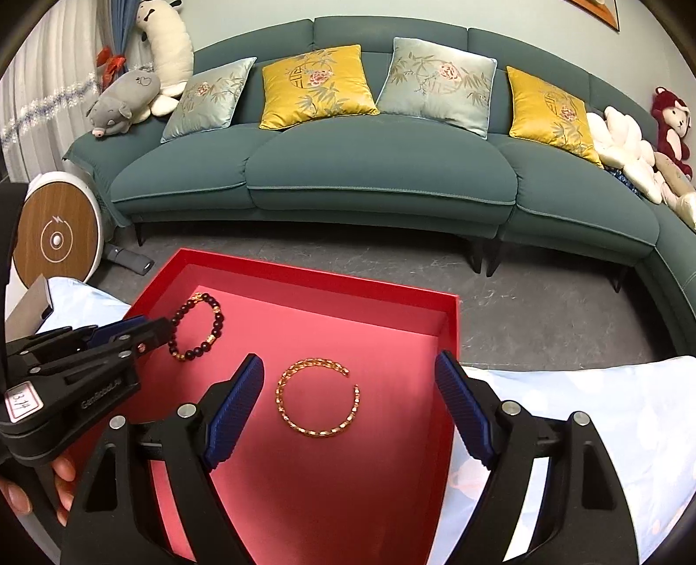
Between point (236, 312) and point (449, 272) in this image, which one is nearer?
point (236, 312)

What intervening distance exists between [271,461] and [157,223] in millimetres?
1441

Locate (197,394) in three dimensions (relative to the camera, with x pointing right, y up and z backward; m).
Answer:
(-0.114, -0.085, -0.170)

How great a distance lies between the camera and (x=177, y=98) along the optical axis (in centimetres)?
92.3

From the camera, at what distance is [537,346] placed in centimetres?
59.7

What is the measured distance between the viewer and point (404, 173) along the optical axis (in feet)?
1.883

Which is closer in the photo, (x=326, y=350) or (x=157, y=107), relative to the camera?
(x=326, y=350)

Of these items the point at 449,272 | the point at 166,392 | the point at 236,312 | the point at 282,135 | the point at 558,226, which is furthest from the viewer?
the point at 449,272

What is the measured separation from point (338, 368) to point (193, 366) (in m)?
0.118

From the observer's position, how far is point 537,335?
622mm

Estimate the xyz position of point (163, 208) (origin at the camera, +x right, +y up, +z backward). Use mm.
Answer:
(-619, 248, -725)

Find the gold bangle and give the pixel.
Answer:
(318, 398)

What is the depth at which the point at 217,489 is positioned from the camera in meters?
0.121

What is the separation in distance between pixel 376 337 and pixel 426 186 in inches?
18.80

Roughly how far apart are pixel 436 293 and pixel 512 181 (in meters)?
0.566

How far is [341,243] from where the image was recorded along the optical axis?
933 mm

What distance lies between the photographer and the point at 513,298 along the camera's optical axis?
0.725m

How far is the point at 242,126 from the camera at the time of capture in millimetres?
852
